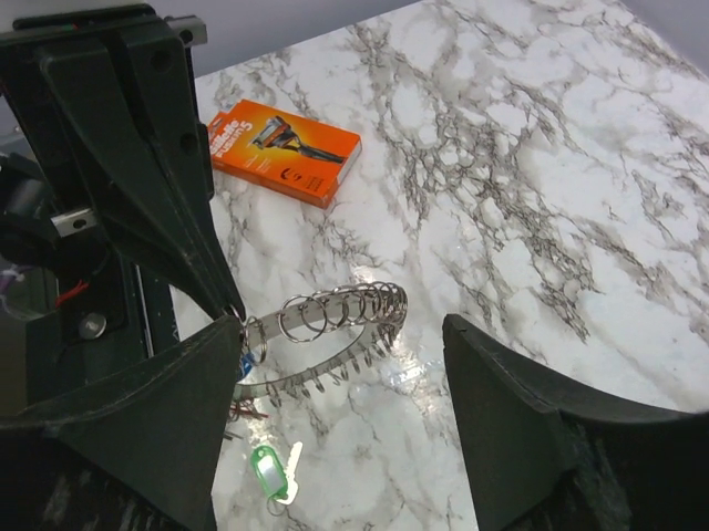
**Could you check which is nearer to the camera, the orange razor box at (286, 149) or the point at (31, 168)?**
That would be the point at (31, 168).

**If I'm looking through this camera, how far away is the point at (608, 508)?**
The point at (608, 508) sits about 5.7 centimetres away.

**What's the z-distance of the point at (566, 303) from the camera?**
Around 43.3 centimetres.

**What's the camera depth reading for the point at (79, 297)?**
Roughly 48.4 centimetres from the viewpoint.

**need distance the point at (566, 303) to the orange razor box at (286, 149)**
It comes to 35.9 centimetres.

